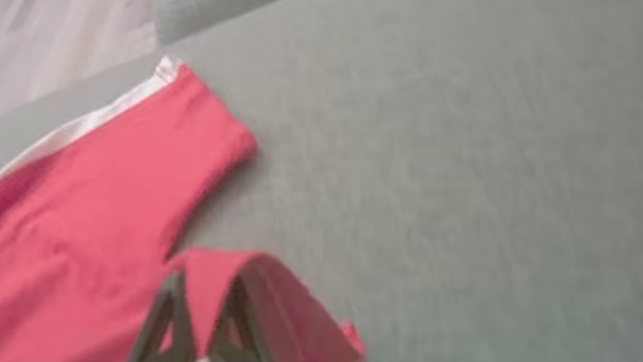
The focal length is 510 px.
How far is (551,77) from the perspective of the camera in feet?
0.82

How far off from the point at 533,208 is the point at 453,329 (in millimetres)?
56

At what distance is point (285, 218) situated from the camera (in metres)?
0.24

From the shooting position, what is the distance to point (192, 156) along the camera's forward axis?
282 millimetres

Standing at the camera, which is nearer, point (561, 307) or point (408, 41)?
point (561, 307)

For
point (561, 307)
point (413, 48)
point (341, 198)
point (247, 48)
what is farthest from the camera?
point (247, 48)

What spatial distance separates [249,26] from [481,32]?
16.0 cm

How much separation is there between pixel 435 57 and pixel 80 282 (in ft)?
0.70

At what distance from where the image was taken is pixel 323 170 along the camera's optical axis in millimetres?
253

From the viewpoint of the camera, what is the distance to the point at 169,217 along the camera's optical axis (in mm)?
255

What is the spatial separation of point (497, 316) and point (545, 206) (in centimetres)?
4.7

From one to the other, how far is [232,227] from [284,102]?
0.08m

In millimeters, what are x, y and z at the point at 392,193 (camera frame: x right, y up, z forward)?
(29, -6, 233)

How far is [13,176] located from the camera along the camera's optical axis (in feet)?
1.01

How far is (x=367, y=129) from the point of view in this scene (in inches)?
10.28

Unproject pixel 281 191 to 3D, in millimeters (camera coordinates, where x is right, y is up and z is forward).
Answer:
(-19, -5, 252)

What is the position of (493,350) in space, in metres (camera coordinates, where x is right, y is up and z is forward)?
(0.057, -0.058, 0.184)

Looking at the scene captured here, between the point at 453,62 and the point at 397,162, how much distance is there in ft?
0.21

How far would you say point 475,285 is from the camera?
0.655 ft

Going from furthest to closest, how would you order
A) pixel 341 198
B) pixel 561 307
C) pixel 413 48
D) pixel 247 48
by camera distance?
1. pixel 247 48
2. pixel 413 48
3. pixel 341 198
4. pixel 561 307

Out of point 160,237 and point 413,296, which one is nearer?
point 413,296

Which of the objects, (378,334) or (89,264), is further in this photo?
(89,264)

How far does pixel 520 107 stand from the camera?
245mm
